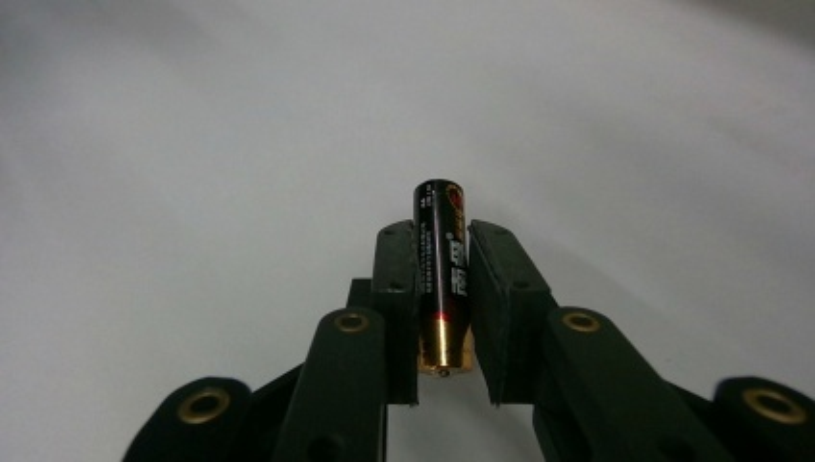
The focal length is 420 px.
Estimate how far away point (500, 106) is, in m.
0.15
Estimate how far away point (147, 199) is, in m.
0.15
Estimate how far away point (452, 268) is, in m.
0.09
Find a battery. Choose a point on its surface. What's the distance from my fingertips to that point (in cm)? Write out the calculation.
Where the fingertips would meet: pixel (439, 255), depth ≈ 11.2 cm
Battery: pixel (439, 230), depth ≈ 9.3 cm
Ahead = object depth − fingertip depth = 9.3 − 11.2 = -1.9 cm
Right of the fingertips ≈ -0.2 cm
Down from the fingertips ≈ -0.7 cm
Straight-line distance = √(ahead² + right² + down²) = √((-1.9)² + (-0.2)² + (-0.7)²) = 2.0 cm
